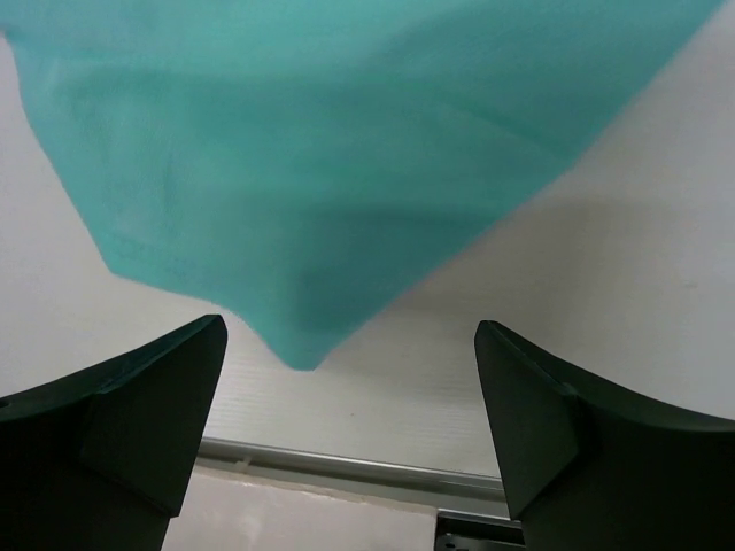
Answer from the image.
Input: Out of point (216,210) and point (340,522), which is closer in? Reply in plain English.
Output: Point (216,210) is closest.
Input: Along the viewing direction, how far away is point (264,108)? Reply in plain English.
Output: 0.154 metres or so.
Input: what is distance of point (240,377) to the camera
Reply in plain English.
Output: Its depth is about 0.241 metres.
